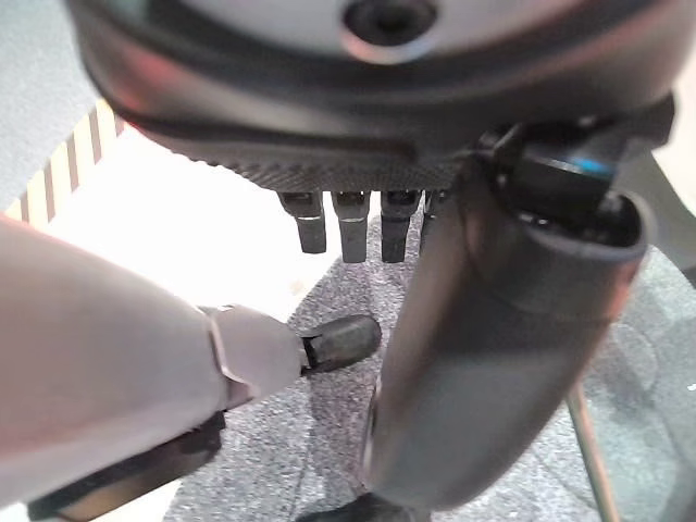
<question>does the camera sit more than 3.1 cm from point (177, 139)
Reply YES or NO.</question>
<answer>YES.</answer>
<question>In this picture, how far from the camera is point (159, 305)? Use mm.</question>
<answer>Roughly 142 mm.</answer>
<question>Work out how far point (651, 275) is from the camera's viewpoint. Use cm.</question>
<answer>Roughly 52.4 cm from the viewpoint.</answer>
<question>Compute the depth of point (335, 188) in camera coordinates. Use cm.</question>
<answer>Roughly 8.8 cm.</answer>
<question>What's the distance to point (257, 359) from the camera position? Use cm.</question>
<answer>Approximately 22.0 cm.</answer>
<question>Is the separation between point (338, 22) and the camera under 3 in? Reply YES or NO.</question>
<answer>YES.</answer>
